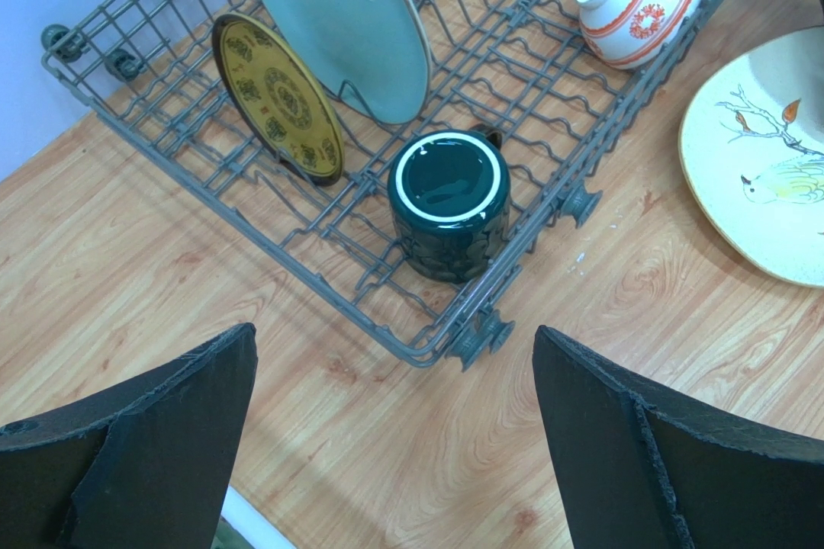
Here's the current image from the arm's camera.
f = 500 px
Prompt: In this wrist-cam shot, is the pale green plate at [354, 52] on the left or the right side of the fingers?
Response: Left.

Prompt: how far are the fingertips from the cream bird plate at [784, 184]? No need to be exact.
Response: 39 centimetres.

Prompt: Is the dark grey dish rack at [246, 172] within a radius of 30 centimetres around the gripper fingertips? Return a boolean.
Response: False

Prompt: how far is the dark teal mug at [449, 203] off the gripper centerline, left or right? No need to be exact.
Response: 3 centimetres right.

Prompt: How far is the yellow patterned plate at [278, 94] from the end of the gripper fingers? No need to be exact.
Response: 34 centimetres.

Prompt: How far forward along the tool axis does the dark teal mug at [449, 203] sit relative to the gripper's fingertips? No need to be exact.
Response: 17 centimetres.

